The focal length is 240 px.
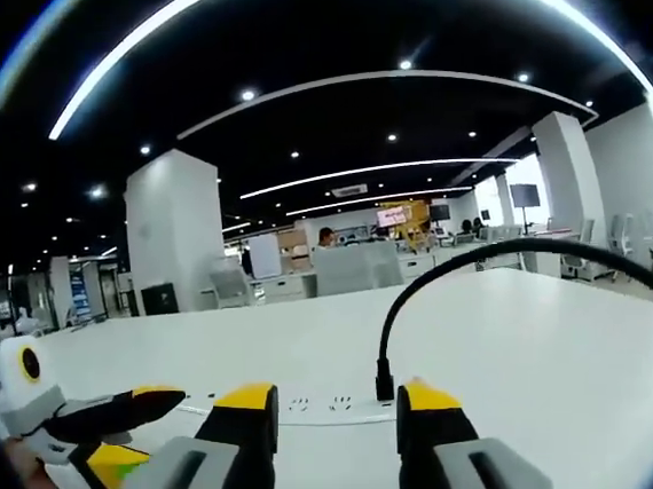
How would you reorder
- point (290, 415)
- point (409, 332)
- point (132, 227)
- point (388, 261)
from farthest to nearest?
1. point (132, 227)
2. point (388, 261)
3. point (409, 332)
4. point (290, 415)

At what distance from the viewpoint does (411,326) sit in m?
0.368

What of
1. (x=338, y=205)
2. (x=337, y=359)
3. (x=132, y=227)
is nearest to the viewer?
(x=337, y=359)

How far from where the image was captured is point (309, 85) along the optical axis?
6.992 feet

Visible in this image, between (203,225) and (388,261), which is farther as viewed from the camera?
(203,225)

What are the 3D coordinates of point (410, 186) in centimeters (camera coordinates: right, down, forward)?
(186.7, -134.4, 511.1)

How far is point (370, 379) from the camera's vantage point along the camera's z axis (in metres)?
0.230

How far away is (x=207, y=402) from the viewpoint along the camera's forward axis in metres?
0.208

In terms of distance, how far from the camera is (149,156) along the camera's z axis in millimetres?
2505

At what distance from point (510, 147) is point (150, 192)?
6.482m

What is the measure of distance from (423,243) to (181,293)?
2626mm

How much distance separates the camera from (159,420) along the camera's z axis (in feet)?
0.527

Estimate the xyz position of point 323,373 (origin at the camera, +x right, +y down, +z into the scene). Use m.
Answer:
(-0.004, 0.155, 0.261)

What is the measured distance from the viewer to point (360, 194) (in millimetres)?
5130

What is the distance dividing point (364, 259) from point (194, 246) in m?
2.259

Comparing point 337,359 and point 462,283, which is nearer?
point 337,359

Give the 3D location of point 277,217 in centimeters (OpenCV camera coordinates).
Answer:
(-106.7, -61.2, 523.6)

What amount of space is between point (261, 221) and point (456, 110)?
173.23 inches

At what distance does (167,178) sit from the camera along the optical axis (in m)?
2.355

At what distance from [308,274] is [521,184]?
330.3 centimetres

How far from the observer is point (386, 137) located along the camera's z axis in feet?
12.733

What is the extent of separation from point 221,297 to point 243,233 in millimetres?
3112

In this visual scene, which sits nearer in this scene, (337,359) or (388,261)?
(337,359)
